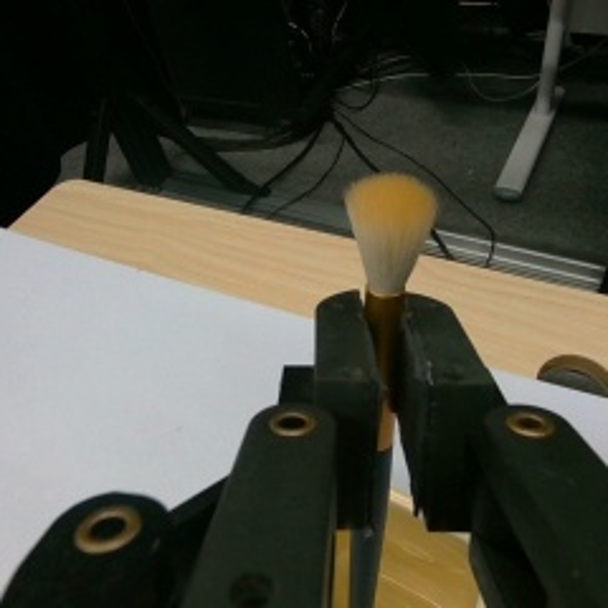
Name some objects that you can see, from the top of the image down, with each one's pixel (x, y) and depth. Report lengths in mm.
black cable: [285, 135], 1715 mm
white metal table leg: [525, 150], 1454 mm

